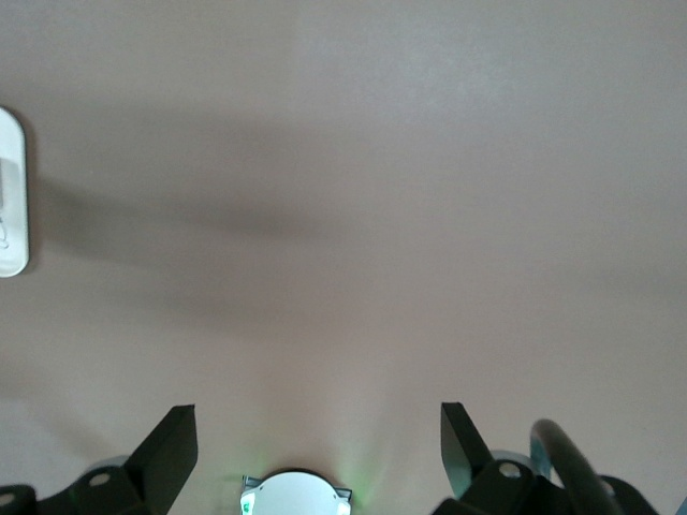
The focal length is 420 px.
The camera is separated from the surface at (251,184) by 51.4 centimeters.
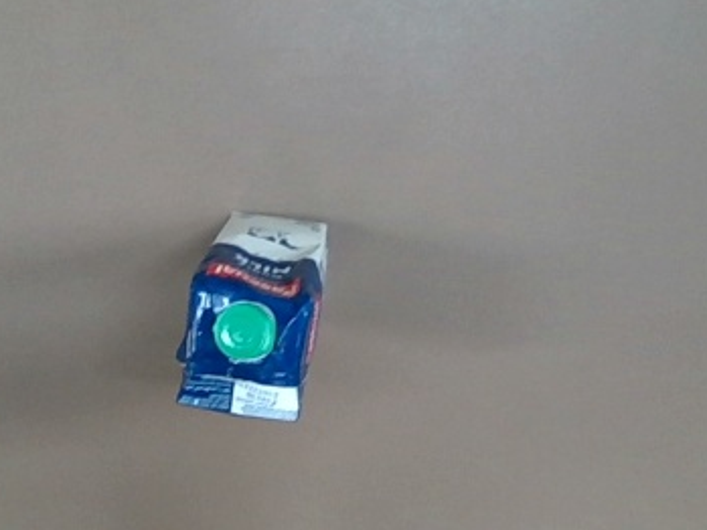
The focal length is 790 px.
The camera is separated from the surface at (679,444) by 66.4 centimeters.
